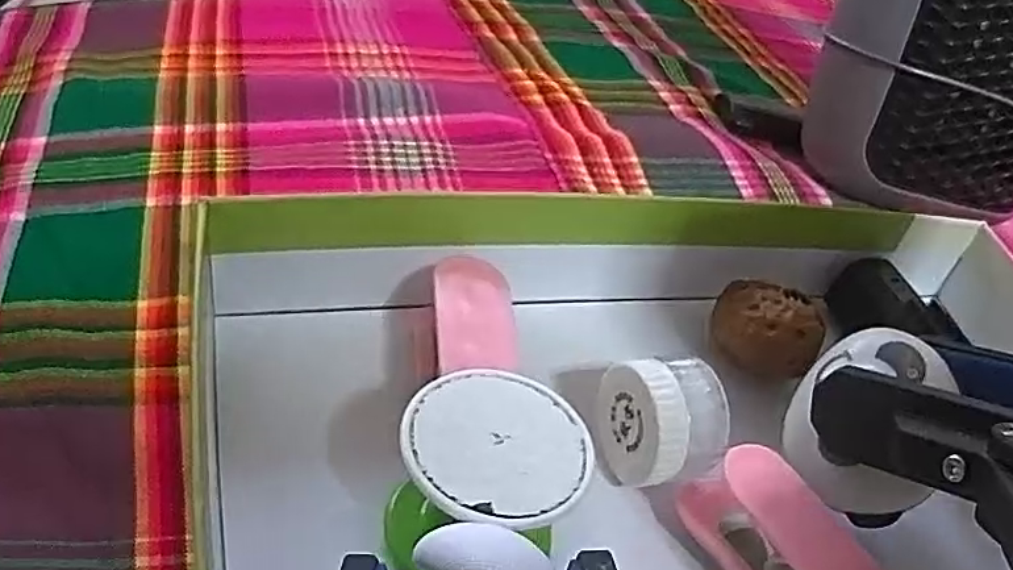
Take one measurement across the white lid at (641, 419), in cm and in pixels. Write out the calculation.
True size: about 2.6 cm
Edge pixels: (641, 360), (641, 486)
Size in the image = 486 - 360 = 126 px
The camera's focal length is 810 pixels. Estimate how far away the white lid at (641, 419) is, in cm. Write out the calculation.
Distance from the camera = focal length * true size / size in the image = 810 * 2.6 / 126 = 16.7 cm
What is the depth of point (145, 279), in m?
0.19
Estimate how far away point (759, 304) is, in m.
0.19
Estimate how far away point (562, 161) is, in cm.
25.9
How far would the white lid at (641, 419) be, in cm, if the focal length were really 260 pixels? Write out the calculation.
Distance from the camera = focal length * true size / size in the image = 260 * 2.6 / 126 = 5.4 cm
